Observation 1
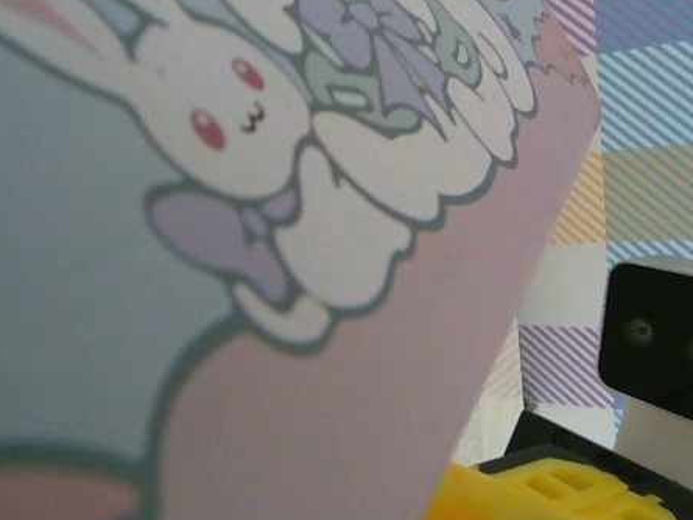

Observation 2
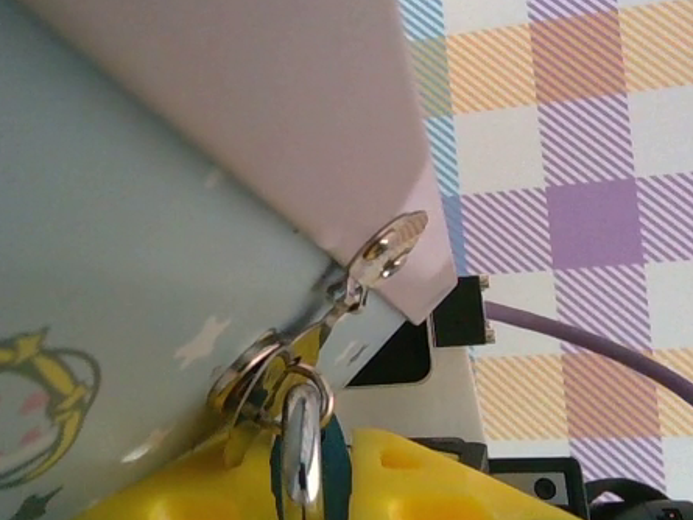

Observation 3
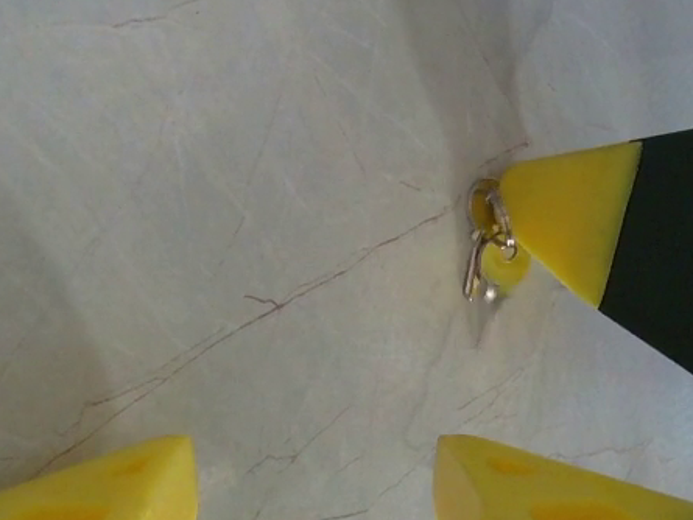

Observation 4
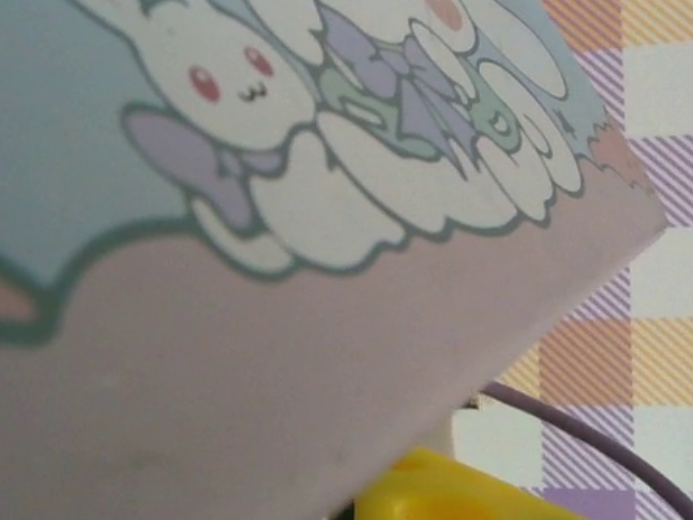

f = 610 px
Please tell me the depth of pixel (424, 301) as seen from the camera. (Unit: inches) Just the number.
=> 2.7
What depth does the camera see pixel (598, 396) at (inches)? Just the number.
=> 25.1
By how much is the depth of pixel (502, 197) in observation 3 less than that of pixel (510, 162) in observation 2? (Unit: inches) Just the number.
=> 20.1
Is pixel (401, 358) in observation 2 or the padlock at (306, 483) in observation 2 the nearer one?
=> padlock at (306, 483) in observation 2
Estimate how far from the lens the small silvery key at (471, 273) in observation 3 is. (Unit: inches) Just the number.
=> 6.1
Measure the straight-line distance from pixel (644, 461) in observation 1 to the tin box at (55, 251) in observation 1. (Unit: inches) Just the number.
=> 7.7
